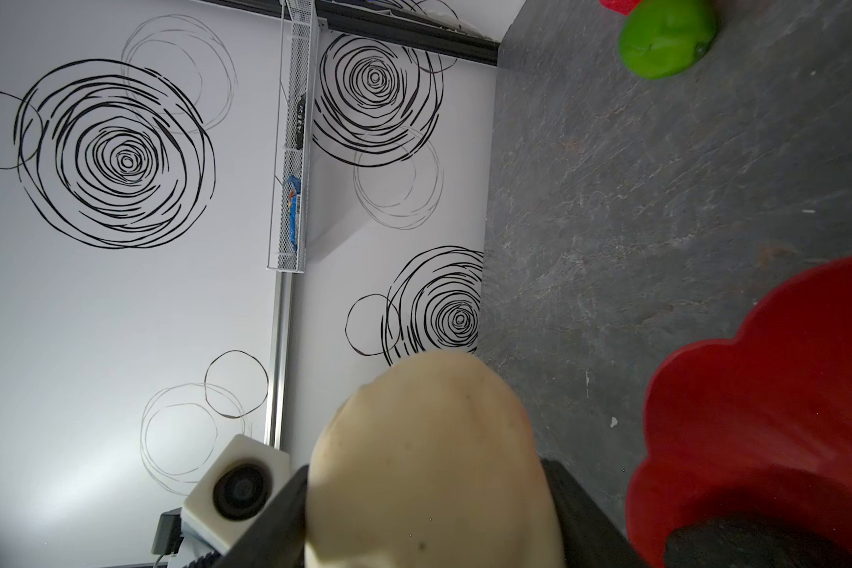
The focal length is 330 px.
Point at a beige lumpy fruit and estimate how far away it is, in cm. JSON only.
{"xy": [395, 475], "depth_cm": 7.1}
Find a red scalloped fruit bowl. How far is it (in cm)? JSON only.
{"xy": [776, 410], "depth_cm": 17.0}
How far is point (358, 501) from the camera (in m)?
0.070
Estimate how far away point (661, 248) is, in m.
0.265
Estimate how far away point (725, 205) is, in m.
0.221
